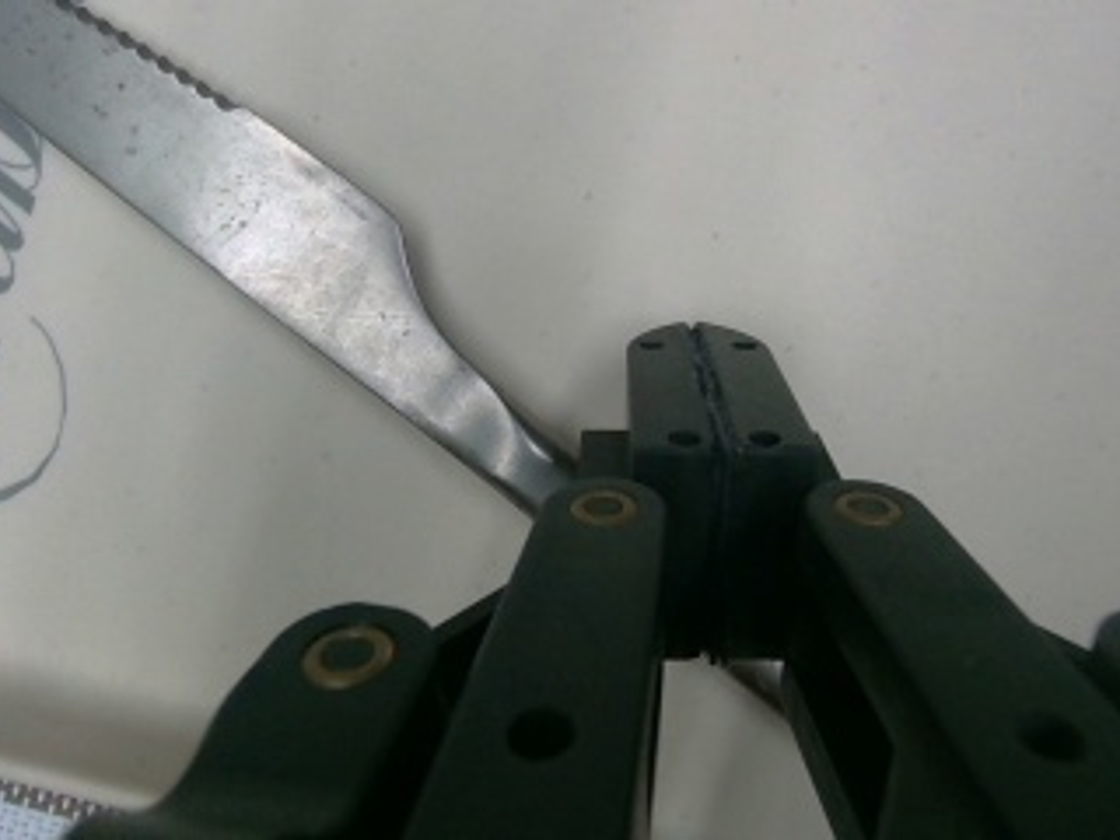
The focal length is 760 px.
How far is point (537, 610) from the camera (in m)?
0.06
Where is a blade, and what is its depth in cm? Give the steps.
Pixel: (243, 197)
Edge pixels: (214, 265), (301, 151)
Size in pixels = √((301 - 214)² + (265 - 151)²) = 143 px
Real size ≈ 2.0 cm
Distance = focal length · real size / size in pixels = 760 · 2.0 / 143 = 10.6 cm
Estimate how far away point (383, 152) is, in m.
0.10
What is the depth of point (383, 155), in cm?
10.4
